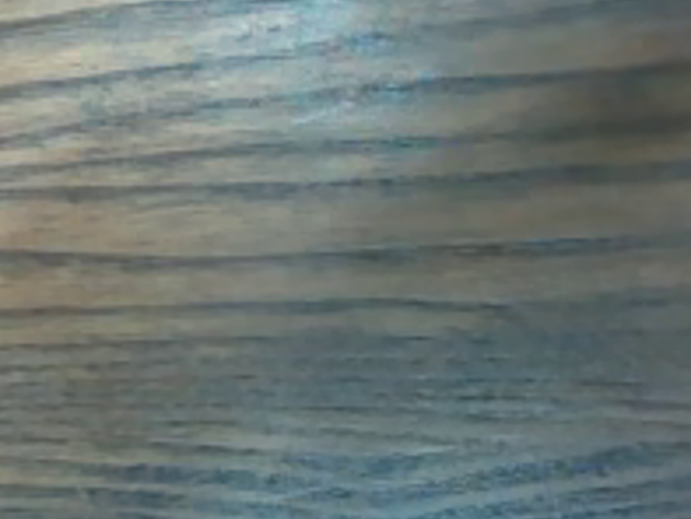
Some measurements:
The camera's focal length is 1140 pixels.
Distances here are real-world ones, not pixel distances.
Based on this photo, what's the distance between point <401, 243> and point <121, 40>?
4.9 centimeters.
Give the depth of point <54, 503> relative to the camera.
17.8 centimeters.
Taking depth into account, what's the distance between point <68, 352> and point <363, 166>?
5.3 centimeters.
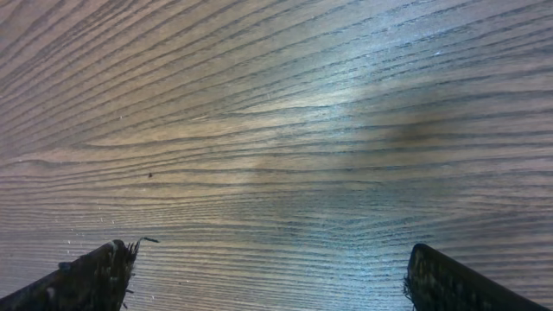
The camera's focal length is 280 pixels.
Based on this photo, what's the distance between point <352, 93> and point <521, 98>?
7.4 centimeters.
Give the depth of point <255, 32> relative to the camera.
16.2 centimeters.
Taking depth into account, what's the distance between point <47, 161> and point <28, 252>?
11.0 centimeters.
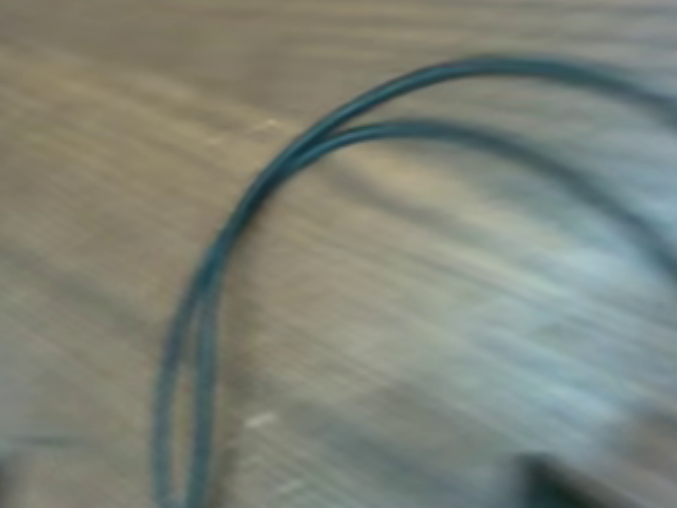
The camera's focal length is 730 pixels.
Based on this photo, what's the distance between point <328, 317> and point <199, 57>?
10.0 centimeters.
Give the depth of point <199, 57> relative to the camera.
24.1 centimeters.
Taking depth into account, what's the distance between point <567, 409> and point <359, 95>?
10.2 centimeters.
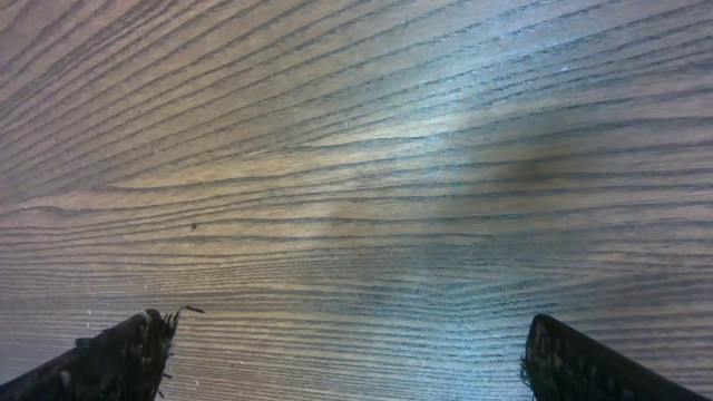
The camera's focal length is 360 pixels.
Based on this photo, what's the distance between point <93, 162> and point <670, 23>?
29.4 centimeters.
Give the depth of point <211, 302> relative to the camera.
21.3 centimeters.
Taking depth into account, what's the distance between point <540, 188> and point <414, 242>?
5.6 centimeters.
